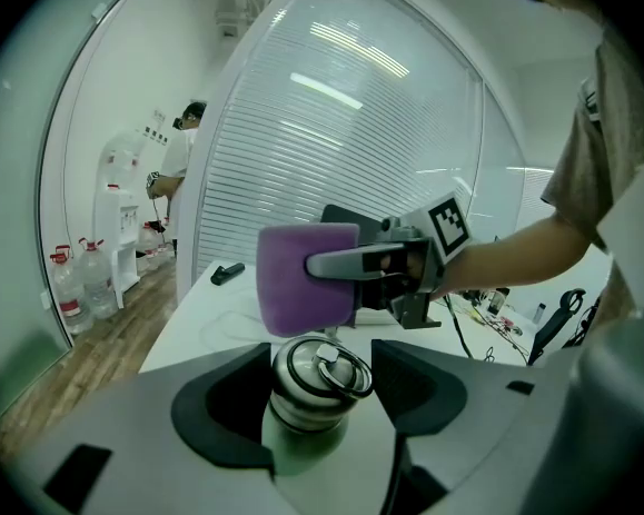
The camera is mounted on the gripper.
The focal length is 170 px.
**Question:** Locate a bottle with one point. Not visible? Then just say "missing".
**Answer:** <307, 387>

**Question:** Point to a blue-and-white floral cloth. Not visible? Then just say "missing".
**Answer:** missing

